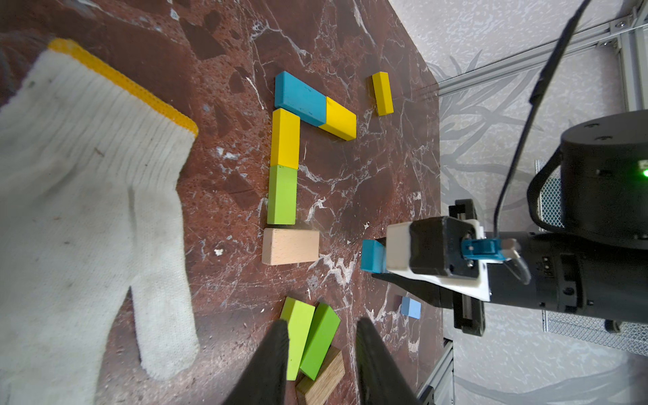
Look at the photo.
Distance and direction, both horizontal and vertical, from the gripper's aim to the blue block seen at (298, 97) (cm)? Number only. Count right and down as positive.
[-2.4, -7.3]

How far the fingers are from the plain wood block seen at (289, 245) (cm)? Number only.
11.6

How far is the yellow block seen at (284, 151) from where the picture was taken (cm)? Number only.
20.9

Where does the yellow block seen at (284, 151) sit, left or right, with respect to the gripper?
left

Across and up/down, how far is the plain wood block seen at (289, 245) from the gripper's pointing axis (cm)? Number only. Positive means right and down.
[-3.0, 3.8]

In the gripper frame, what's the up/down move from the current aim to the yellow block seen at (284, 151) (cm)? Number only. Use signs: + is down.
-3.2

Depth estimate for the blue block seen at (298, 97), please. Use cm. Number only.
22.1

